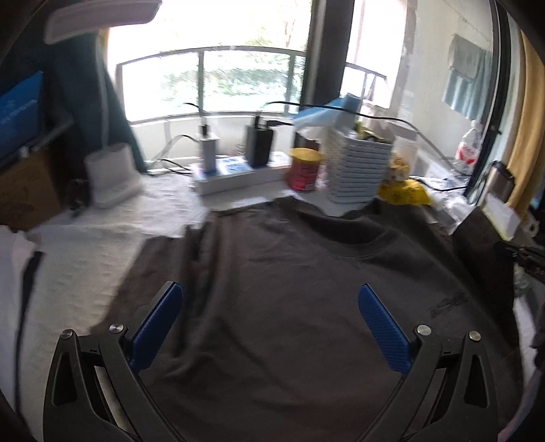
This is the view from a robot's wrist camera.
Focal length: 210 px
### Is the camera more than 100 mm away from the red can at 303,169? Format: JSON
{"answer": true}

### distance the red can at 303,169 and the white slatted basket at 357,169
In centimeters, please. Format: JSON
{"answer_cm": 8.5}

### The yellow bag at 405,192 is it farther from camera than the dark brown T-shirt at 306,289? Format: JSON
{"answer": true}

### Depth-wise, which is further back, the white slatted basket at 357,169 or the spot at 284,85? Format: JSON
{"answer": "spot at 284,85"}

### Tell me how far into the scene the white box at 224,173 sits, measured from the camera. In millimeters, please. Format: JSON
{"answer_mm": 319}

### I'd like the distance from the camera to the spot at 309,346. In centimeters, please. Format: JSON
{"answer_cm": 15.8}

